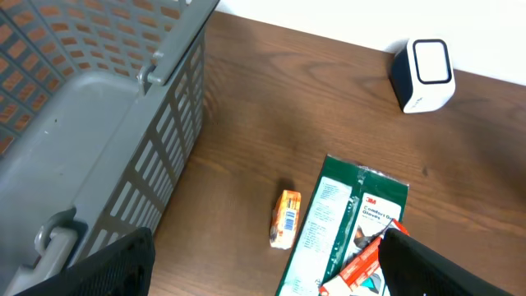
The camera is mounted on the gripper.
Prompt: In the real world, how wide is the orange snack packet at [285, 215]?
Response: 3.4 cm

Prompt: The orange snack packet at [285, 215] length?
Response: 7.7 cm

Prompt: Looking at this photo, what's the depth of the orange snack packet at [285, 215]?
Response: 36.2 cm

